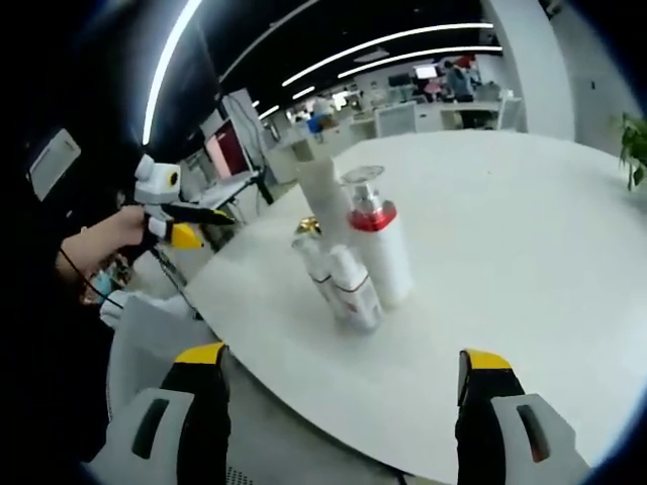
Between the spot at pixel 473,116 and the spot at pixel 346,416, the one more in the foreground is the spot at pixel 346,416.
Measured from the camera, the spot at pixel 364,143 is 1.082 m away.
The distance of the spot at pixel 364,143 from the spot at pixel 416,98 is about 3.349 m.
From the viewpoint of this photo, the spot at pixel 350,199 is 0.194 m away.
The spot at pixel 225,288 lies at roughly 0.433 m from the camera.
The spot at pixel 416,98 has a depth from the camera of 3.095 m.
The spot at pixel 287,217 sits 0.605 m from the camera.
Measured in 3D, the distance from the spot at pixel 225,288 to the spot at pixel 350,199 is 0.380 m.
